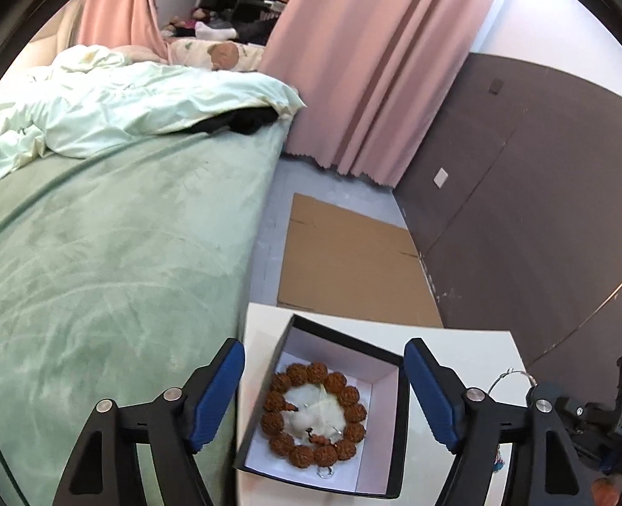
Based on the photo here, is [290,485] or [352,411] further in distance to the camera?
[352,411]

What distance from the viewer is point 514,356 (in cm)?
30.5

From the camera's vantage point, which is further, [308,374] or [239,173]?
[239,173]

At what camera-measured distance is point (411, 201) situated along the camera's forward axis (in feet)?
4.742

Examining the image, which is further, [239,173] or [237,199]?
[239,173]

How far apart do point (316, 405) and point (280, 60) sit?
1.520m

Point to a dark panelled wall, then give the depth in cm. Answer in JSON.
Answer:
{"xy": [532, 189], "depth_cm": 63.7}

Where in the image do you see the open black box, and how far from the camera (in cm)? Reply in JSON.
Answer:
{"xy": [401, 426], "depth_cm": 14.5}

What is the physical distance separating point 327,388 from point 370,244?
1034mm

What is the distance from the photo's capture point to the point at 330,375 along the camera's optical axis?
0.646ft

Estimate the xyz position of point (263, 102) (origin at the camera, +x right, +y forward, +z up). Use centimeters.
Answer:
(-12.2, 56.8, 37.8)

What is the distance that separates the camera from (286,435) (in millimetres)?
153

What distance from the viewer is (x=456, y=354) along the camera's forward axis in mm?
280

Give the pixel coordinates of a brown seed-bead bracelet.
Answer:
(314, 414)

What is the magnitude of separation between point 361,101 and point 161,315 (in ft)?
4.709

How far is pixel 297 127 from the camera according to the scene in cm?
137.8

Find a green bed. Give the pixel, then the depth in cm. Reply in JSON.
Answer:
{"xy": [109, 253], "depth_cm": 22.0}

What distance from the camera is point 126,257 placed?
226 millimetres

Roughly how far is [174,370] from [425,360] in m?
0.183

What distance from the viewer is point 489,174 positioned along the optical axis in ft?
2.837

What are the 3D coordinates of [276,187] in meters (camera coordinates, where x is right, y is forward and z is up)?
(-0.173, 1.274, 0.326)

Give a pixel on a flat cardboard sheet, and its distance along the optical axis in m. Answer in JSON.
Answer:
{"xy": [346, 261], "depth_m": 1.040}
